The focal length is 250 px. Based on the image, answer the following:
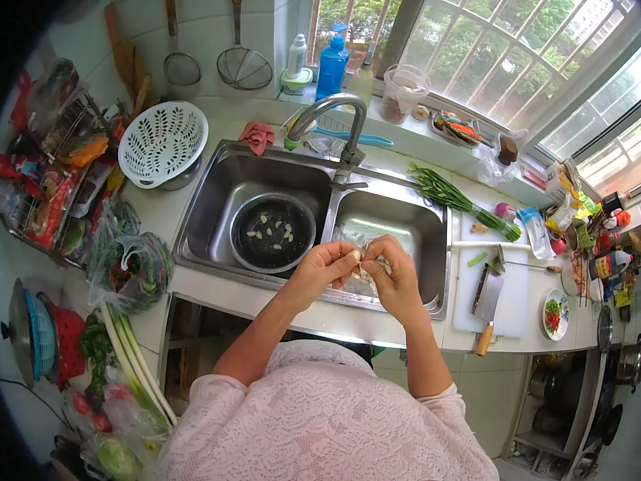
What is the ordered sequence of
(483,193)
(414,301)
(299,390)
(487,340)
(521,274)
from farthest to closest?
(483,193), (521,274), (487,340), (414,301), (299,390)

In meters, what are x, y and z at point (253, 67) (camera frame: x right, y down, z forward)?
(-0.185, -0.439, 0.502)

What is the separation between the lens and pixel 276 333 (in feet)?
1.114

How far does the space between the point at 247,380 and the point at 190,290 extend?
33.5 cm

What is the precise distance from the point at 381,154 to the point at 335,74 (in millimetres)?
309

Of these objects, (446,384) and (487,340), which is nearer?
(446,384)

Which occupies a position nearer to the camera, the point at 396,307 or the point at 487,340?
the point at 396,307

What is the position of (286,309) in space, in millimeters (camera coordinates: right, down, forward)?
(-49, 93, 329)

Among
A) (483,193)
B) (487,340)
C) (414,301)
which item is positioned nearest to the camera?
(414,301)

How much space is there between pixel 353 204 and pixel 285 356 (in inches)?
20.63

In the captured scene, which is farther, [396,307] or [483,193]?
[483,193]

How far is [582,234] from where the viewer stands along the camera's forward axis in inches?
24.94

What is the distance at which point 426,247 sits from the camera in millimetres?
782

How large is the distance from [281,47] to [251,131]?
281mm

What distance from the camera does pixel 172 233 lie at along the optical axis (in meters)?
0.618

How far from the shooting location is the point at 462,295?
1.977 ft

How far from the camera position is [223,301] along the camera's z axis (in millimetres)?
566

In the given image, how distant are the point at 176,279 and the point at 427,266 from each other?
75.3 centimetres

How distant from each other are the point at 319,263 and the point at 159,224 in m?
0.572

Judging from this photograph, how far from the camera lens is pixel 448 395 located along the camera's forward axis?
1.001 ft

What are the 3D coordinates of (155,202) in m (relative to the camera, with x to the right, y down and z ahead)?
(-0.522, -0.124, 0.642)

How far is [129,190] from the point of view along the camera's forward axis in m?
0.642

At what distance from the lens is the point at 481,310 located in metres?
0.573
